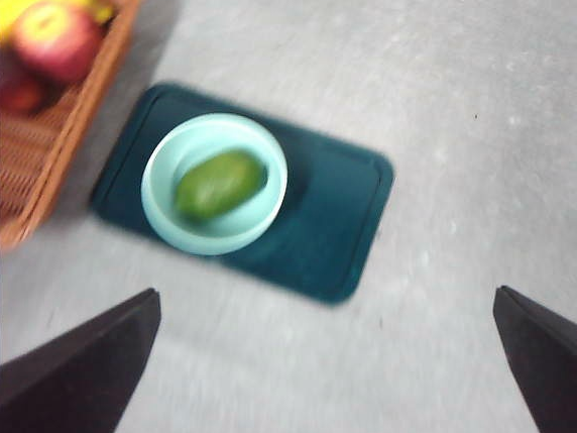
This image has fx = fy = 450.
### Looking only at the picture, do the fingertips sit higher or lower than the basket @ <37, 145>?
Lower.

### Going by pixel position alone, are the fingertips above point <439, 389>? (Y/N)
Y.

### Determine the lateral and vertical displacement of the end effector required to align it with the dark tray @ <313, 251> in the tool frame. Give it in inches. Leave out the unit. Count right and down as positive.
-0.5, 5.5

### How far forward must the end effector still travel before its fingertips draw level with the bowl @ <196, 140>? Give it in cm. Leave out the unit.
29.5

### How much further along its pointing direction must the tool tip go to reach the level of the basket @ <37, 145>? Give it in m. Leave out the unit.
0.315

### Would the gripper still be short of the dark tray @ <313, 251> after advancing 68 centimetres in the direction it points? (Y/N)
N.

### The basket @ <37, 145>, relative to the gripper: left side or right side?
left

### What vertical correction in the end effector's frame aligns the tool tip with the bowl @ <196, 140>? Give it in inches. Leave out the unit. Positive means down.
1.3

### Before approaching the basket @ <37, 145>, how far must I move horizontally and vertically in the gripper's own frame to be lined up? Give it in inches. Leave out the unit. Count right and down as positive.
-10.8, 1.7

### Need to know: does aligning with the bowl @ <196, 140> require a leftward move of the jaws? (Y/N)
Y.

